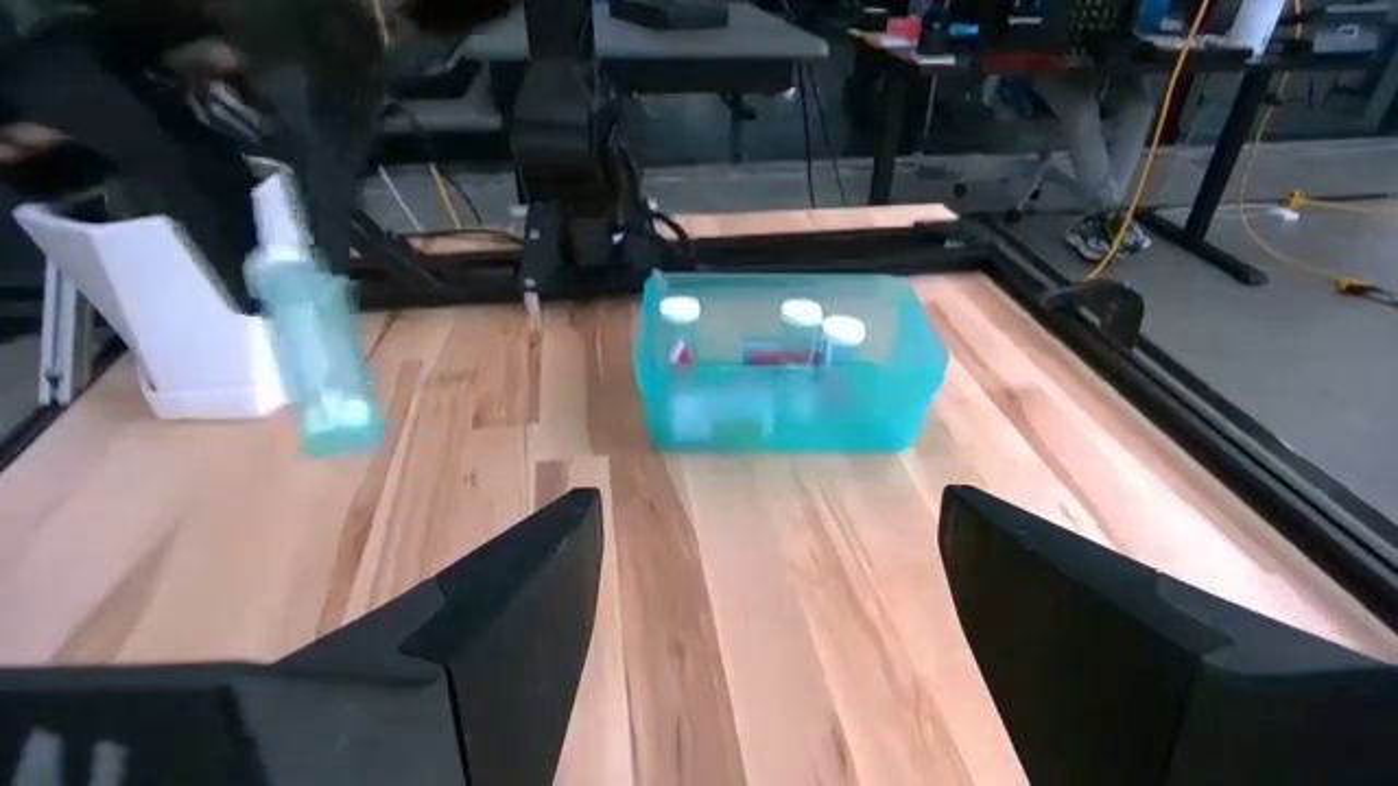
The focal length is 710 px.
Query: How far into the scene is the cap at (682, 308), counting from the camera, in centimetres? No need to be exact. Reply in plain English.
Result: In this image, the depth of the cap at (682, 308) is roughly 46 cm.
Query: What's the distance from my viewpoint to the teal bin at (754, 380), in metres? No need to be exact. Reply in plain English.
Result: The distance between the lens and the teal bin at (754, 380) is 0.40 m.
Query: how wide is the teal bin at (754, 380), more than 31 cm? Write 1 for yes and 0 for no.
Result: 0
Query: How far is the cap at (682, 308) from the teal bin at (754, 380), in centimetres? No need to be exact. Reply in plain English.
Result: Taking depth into account, the cap at (682, 308) and the teal bin at (754, 380) are 9 cm apart.
